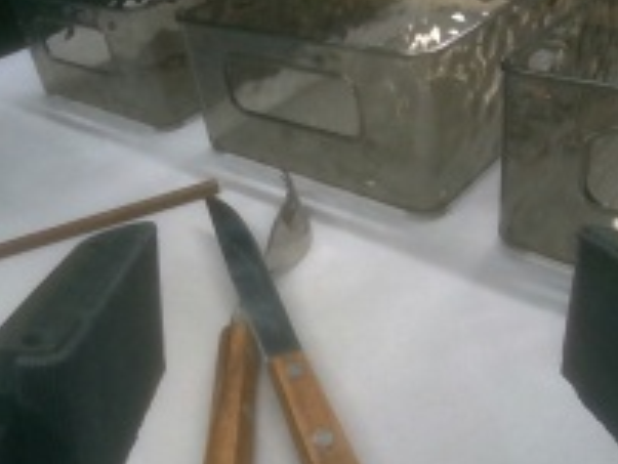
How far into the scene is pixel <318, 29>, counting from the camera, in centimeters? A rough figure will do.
42cm
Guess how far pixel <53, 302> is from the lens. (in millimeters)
78mm
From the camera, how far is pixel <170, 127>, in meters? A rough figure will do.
0.41m
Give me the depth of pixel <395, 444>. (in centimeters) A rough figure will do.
20cm
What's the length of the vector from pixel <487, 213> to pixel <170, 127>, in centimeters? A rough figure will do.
21cm
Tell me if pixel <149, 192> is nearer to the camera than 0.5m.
Yes
